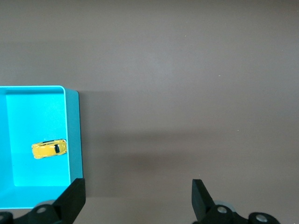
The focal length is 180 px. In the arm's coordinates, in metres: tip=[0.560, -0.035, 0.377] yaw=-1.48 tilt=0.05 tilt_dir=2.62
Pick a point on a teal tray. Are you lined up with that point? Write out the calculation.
Teal tray: at (75, 140)
Where the gripper would land: (151, 118)
Error right in the image ≈ -0.207 m
Error up in the image ≈ -0.048 m
Image right, in the arm's axes = (cos(yaw), sin(yaw)) = (cos(-1.48), sin(-1.48)) = (0.091, -0.996)
Image up, in the arm's axes = (-sin(yaw), cos(yaw)) = (0.996, 0.091)
Move = error right * image right + error up * image up = -0.207 * (0.091, -0.996) + (-0.048) * (0.996, 0.091) = (-0.067, 0.202) m
Target = tip + move = (0.560, -0.035) + (-0.067, 0.202) = (0.493, 0.167) m
Length of the move = sqrt((-0.067)^2 + 0.202^2) = 0.213 m
Lined up (within 0.02 m)? 0.213 >= 0.02, so no
